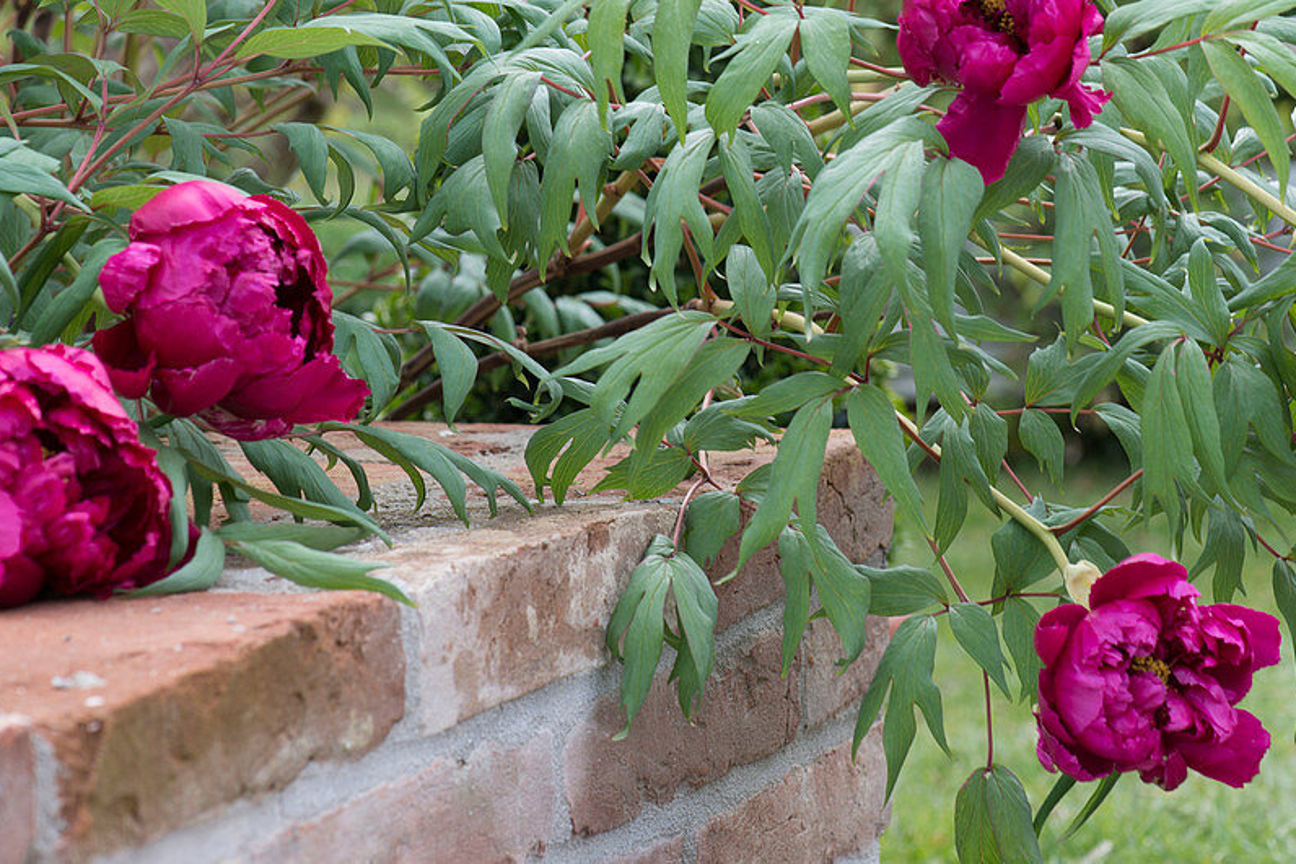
From the look of it, the weathered brick at <518, 602> is 95 cm from the camera.
